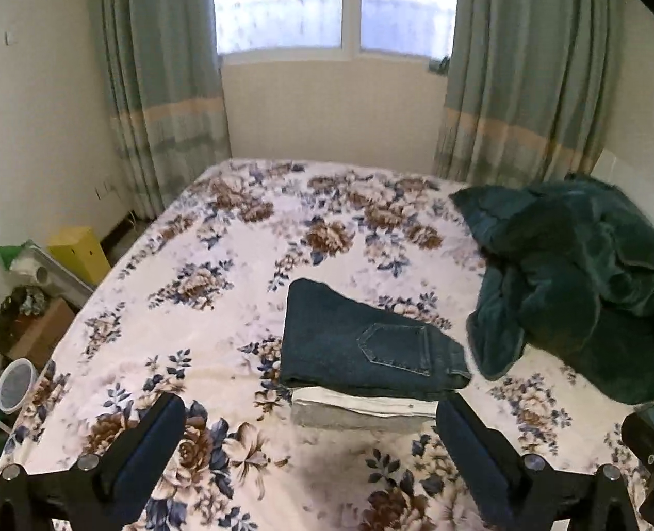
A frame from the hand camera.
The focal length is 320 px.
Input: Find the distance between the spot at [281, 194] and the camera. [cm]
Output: ~119.0 centimeters
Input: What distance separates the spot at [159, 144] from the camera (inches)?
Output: ~63.4 inches
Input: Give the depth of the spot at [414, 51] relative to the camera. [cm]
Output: ~135.0 centimeters
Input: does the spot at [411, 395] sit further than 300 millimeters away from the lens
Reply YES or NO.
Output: YES
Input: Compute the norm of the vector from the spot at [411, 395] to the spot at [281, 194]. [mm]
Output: ~920 millimeters
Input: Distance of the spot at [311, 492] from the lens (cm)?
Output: ~42.8 centimeters
